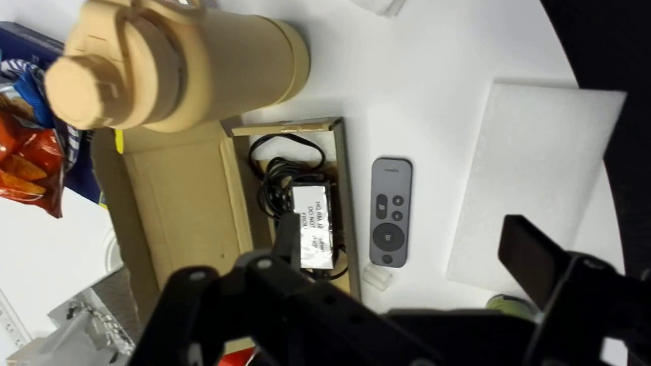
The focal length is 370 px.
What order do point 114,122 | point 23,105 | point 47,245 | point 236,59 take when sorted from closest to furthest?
point 114,122 → point 236,59 → point 23,105 → point 47,245

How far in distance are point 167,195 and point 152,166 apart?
38mm

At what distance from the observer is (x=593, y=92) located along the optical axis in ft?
1.15

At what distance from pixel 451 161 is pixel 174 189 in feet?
1.05

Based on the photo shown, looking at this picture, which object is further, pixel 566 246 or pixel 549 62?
pixel 566 246

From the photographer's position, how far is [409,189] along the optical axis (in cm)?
42.8

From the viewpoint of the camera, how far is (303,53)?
0.40 meters

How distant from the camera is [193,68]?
0.24m

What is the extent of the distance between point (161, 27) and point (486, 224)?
36.9 cm

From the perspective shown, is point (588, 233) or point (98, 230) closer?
point (588, 233)

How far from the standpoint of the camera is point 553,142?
1.226 ft

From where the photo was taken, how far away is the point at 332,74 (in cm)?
42.1

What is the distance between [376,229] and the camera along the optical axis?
1.490ft

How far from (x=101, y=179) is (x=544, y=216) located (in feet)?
1.54

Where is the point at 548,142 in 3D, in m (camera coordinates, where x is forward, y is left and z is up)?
(0.375, -0.221, 0.043)

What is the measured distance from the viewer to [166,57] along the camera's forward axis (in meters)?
0.22

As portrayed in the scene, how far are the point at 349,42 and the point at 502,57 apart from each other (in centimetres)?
15.5

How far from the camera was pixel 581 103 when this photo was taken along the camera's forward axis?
356mm

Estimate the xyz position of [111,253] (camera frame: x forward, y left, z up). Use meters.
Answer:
(0.584, 0.339, -0.109)

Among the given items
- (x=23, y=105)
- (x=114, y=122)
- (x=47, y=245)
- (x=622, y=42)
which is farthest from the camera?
(x=47, y=245)

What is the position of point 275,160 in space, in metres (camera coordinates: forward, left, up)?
(0.452, 0.064, 0.029)

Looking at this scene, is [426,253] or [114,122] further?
[426,253]

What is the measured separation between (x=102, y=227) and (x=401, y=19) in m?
0.54
